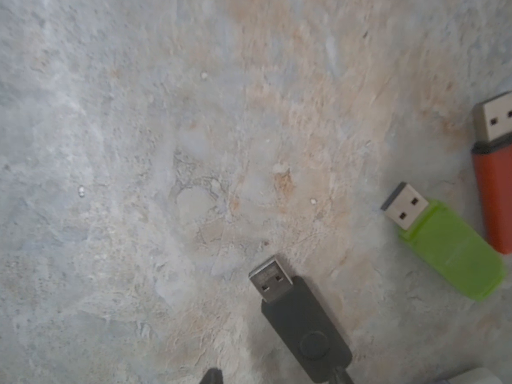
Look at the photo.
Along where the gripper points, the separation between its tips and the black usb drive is 2 centimetres.
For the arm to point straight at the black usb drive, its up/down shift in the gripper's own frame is 1 centimetre up.
